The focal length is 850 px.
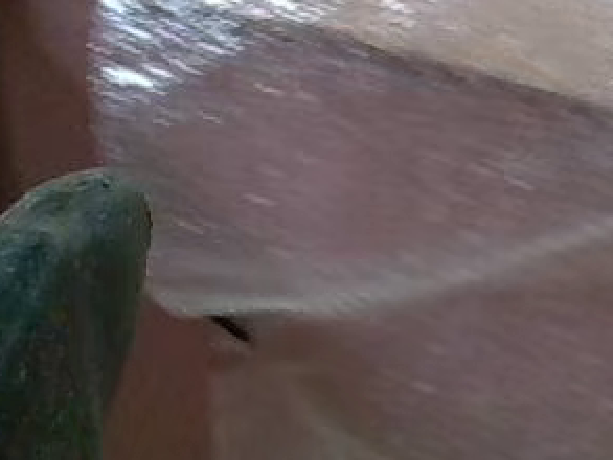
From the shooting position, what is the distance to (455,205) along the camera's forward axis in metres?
0.41

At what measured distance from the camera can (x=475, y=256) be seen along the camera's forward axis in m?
0.42

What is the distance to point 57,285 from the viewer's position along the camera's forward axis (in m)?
0.07

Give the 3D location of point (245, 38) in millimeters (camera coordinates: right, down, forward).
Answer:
(-29, -92, 403)

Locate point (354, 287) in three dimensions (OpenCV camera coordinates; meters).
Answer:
(0.027, 0.031, 0.468)

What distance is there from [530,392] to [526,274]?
9.6 centimetres

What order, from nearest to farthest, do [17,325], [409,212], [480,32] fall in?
[17,325] < [480,32] < [409,212]

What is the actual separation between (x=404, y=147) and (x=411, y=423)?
0.24 metres

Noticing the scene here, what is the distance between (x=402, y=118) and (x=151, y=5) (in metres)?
0.13

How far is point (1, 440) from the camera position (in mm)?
66

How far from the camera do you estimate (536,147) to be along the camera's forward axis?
373 mm

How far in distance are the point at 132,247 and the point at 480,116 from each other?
11.85 inches

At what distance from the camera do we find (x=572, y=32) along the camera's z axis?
0.34 metres

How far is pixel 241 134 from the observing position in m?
0.43

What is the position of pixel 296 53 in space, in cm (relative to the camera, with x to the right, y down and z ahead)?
(-0.5, -8.4, 39.8)

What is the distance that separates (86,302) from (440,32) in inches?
12.06

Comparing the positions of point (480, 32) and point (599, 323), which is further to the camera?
point (599, 323)

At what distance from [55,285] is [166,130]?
374 millimetres

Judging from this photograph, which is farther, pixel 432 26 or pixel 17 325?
pixel 432 26

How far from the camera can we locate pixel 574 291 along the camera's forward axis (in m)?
0.42

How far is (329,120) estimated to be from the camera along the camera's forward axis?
0.41m

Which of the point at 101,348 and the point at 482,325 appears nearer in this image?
the point at 101,348

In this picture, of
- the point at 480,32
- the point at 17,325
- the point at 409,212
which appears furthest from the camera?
the point at 409,212
